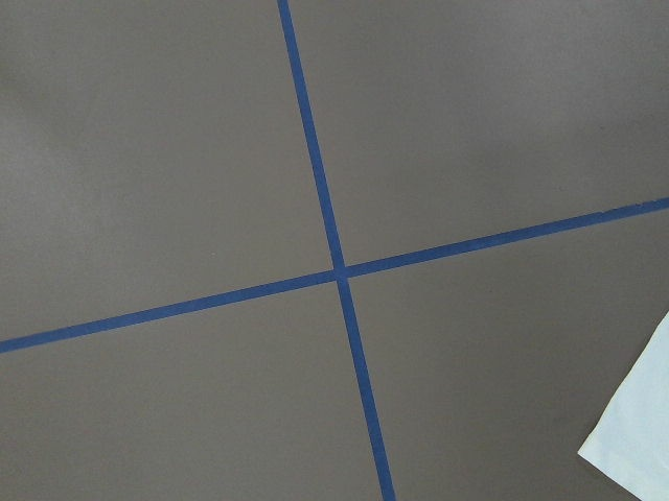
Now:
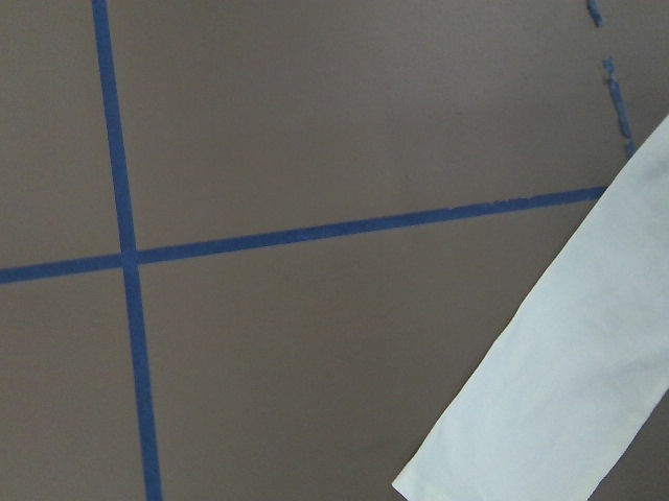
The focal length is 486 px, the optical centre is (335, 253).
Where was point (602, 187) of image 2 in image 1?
out of view
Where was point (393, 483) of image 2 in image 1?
[579, 452]
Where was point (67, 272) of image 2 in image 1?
[297, 287]
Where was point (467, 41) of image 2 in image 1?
[600, 66]
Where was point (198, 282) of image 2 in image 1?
[395, 288]
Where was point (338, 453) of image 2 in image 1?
[526, 425]
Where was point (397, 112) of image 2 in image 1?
[545, 134]
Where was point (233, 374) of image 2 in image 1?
[431, 361]
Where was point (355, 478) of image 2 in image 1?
[544, 447]
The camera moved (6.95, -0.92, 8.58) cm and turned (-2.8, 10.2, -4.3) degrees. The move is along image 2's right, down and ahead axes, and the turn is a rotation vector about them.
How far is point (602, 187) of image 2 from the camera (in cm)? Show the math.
Match in image 1: out of view, so can't triangulate
Estimated depth ≈ 39.2 cm
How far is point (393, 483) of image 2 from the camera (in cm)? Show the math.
Match in image 1: (579, 452)
Lens distortion: small
Without the rotation = (579, 452) rotated by (2.8, -10.2, 4.3) degrees = (462, 426)
Shift in x = 462 − 393 = 69 px
Pixels from centre = 462 − 335 = 127 px
Depth = (focal length × move right − pixels from centre × move ahead) ÷ shift = (486 × 6.95 − 127 × 8.58) ÷ 69 = (3377.7 − 1089.66) ÷ 69 = 2288.04 ÷ 69 = 33.2 cm
